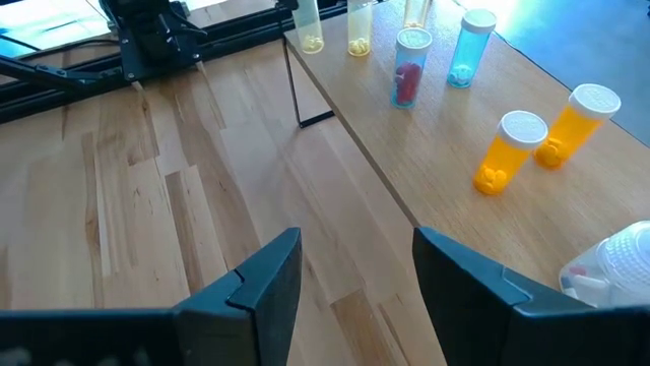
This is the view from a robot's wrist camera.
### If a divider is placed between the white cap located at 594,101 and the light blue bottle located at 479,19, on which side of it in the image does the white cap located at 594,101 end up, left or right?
right

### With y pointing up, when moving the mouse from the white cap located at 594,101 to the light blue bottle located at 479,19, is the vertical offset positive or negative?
positive

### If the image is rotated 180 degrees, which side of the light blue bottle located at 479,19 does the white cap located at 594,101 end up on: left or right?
left

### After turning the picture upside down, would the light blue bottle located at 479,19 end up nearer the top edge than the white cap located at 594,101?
no

